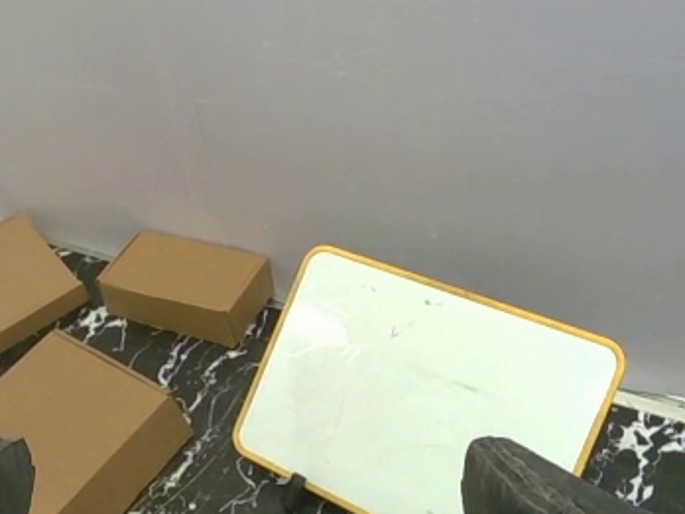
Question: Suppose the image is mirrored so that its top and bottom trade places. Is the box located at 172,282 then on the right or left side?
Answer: Left

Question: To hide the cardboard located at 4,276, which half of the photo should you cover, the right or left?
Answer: Left

